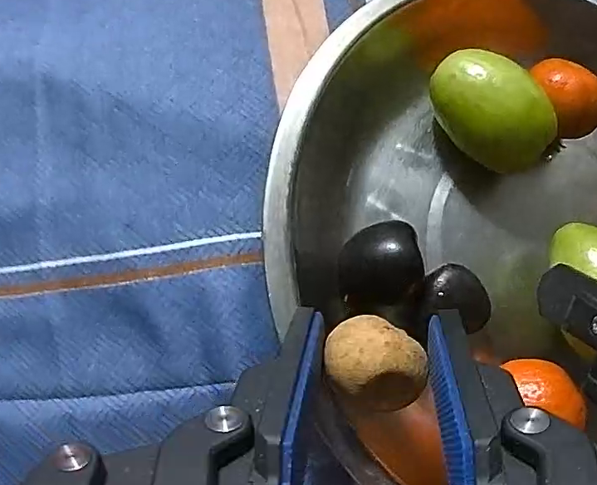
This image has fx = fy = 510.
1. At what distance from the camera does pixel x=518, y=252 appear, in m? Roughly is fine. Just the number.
0.18
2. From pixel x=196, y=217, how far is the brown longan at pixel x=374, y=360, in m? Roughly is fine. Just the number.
0.08
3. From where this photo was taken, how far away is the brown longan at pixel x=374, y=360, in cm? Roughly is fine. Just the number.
11
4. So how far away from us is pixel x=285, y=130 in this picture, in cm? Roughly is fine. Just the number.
15
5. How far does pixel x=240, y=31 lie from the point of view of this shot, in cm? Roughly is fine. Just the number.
18
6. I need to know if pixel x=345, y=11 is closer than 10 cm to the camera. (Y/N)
N
